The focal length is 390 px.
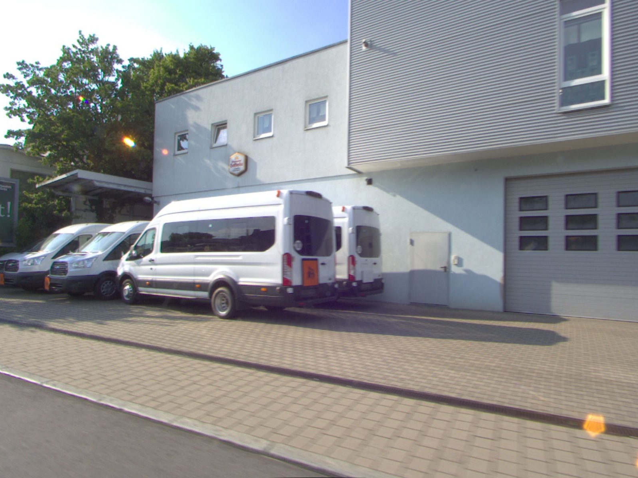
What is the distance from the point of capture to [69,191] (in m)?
19.7

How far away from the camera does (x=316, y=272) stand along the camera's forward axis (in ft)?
27.5

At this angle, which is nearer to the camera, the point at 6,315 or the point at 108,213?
the point at 6,315

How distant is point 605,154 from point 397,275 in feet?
19.4

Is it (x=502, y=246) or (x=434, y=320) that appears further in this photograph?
(x=502, y=246)

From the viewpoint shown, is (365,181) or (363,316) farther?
(365,181)

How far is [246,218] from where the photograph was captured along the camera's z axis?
27.7 feet

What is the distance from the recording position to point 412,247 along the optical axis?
1173 centimetres

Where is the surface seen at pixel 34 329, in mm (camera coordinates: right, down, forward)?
(-5310, 1618, 7239)

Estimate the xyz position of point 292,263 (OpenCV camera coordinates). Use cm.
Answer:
(-54, 49, 788)

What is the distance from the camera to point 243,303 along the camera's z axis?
27.3 feet

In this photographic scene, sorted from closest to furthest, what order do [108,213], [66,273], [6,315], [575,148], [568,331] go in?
1. [568,331]
2. [6,315]
3. [575,148]
4. [66,273]
5. [108,213]

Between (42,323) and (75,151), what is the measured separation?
13.3 metres

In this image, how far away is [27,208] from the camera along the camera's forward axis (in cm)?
1809

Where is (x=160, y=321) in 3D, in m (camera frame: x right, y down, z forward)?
(-3.34, 1.67, 8.21)

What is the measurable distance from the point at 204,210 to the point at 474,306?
7530 millimetres

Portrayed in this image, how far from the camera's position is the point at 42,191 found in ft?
63.4

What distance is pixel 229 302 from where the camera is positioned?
8.50 meters

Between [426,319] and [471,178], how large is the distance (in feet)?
14.0

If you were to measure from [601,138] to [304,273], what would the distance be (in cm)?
720

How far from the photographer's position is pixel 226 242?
8.66 metres

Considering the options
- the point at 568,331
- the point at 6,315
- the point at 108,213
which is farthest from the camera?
the point at 108,213

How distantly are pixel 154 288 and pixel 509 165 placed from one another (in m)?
9.82
